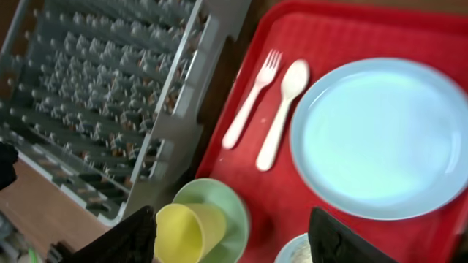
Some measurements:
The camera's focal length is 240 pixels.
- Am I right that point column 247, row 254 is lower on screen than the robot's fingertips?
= yes
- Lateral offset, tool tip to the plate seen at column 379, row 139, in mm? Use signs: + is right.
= 175
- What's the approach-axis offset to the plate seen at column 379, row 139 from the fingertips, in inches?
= 7
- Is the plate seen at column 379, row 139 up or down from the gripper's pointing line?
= down
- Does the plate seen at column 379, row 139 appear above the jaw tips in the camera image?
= yes
